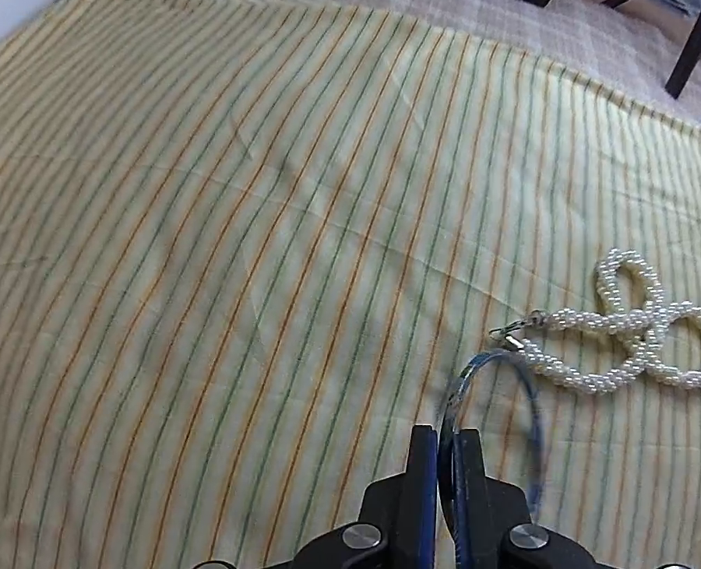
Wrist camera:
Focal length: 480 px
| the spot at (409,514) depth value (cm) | 8 |
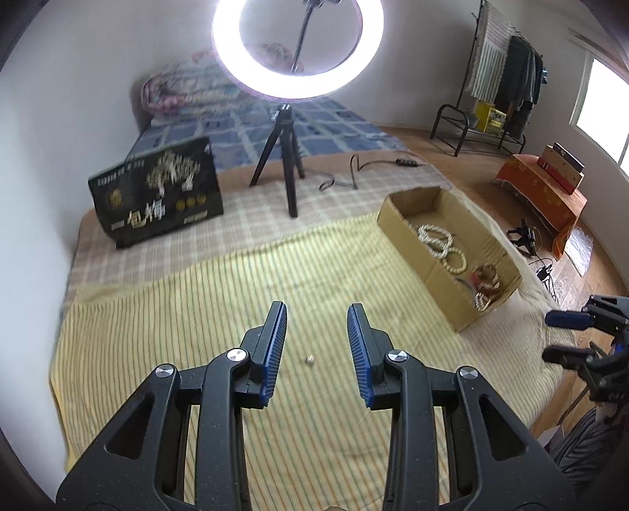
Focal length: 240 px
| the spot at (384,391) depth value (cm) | 6 |
